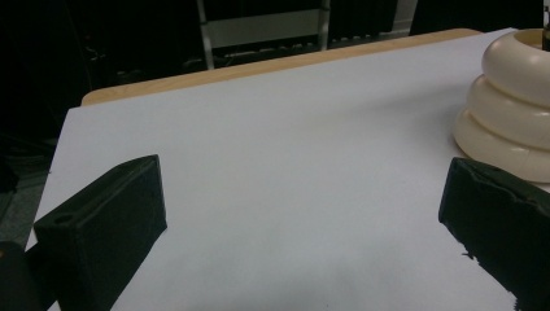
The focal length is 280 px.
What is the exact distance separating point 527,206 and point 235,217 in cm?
17.4

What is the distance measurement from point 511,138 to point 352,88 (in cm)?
19.0

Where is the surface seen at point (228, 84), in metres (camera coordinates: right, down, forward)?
(-0.063, -0.097, 0.385)

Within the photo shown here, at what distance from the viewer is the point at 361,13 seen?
7.201 feet

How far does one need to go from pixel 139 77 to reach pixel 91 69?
22.12 inches

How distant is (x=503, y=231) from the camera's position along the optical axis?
0.219ft

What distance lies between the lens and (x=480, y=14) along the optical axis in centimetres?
101.2

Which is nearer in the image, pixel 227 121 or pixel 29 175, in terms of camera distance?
pixel 227 121

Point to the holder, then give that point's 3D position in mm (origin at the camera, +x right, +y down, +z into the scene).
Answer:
(509, 108), at (176, -36, 210)

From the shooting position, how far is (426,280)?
0.169 m

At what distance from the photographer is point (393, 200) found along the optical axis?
219 mm

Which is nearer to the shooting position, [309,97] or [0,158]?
[309,97]

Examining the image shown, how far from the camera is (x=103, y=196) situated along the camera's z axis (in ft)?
0.201

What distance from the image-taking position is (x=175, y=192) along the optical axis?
0.229m

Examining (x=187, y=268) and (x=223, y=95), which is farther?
(x=223, y=95)

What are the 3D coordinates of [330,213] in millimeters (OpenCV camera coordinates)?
(41, 43, 210)

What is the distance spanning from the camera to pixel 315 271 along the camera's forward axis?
0.175 meters

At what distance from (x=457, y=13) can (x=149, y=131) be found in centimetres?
127.6
